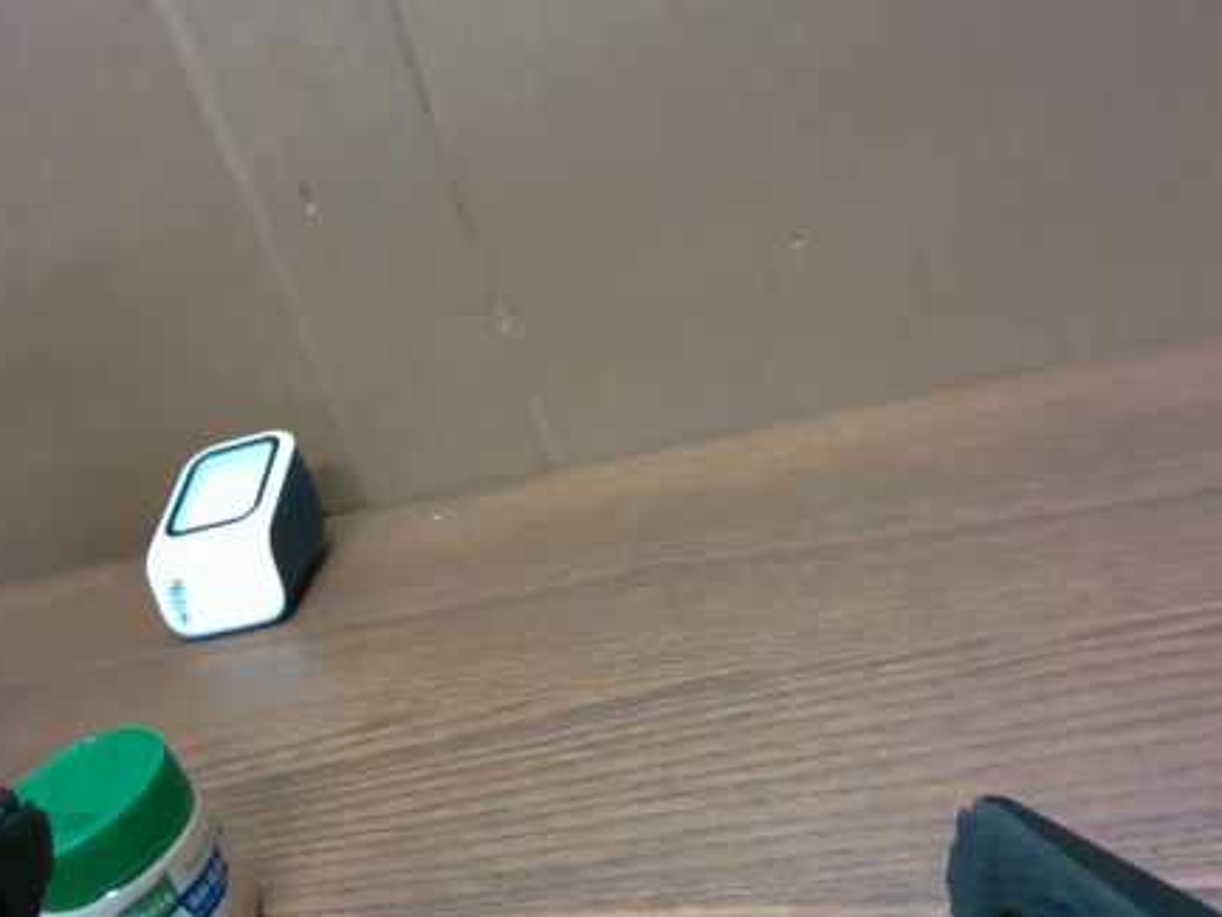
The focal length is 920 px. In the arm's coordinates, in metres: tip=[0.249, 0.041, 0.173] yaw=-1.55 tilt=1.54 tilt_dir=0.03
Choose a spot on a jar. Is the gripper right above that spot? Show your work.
Jar: at (145, 904)
Where the gripper would land: below the picture
Offset right in the picture ≈ -0.175 m
Offset up in the picture ≈ 0.145 m
Picture right, in the arm's axes = (cos(yaw), sin(yaw)) = (cos(-1.55), sin(-1.55)) = (0.021, -1.000)
Picture up, in the arm's axes = (-sin(yaw), cos(yaw)) = (1.000, 0.021)
Move = offset right × picture right + offset up × picture up = -0.175 × (0.021, -1.000) + 0.145 × (1.000, 0.021) = (0.141, 0.178) m
Target = tip + move = (0.249, 0.041) + (0.141, 0.178) = (0.390, 0.219) m
Length of the move = √(0.141² + 0.178²) = 0.227 m
Lined up (within 0.02 m)? 0.227 ≥ 0.02, so no
